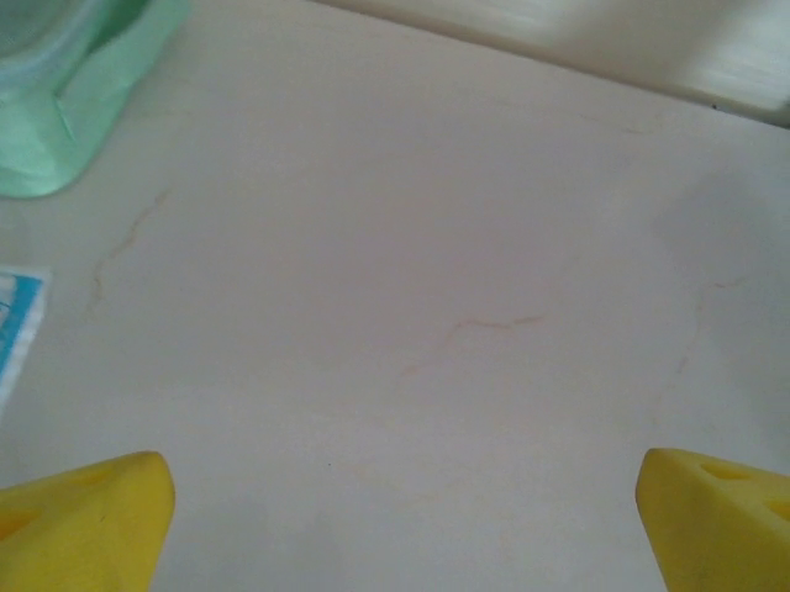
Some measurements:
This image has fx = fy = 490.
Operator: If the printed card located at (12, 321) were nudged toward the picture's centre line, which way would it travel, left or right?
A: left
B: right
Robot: B: right
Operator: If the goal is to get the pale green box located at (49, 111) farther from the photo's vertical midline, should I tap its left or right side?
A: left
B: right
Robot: B: right
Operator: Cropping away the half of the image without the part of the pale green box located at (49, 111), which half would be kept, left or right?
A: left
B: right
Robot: A: left
